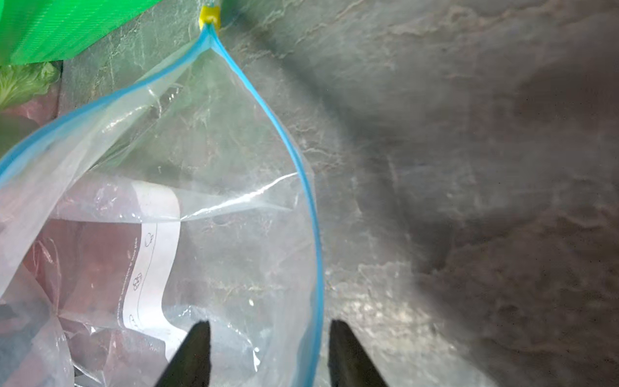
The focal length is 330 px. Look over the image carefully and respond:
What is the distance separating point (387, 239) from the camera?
117mm

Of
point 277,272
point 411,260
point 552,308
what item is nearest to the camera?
point 552,308

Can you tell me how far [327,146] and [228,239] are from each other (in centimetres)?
8.0

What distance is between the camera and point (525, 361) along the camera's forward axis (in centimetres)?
9.8

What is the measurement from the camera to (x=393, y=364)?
0.123 metres

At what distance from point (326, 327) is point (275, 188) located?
0.186 ft

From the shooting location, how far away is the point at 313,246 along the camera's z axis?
0.138 meters

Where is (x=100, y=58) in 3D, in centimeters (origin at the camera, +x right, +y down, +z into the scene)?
(-19.7, -11.9, 27.7)

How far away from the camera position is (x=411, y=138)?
10.7 cm

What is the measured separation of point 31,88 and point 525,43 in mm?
492

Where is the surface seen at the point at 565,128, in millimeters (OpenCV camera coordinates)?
(58, -15, 84)

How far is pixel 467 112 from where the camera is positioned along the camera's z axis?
96mm

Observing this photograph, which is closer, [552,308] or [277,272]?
[552,308]

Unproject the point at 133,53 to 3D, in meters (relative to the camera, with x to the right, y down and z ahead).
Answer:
(-0.136, -0.100, 0.229)

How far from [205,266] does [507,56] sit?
6.60 inches

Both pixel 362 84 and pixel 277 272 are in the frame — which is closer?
pixel 362 84

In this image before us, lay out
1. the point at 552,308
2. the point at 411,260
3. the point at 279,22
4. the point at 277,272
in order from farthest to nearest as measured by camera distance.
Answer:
the point at 277,272
the point at 279,22
the point at 411,260
the point at 552,308

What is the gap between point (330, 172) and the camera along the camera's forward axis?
12.8 cm

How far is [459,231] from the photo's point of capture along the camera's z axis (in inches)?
4.02

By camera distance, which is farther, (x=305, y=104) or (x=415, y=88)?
(x=305, y=104)

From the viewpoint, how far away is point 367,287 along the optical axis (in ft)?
0.410

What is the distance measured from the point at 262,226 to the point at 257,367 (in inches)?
2.65
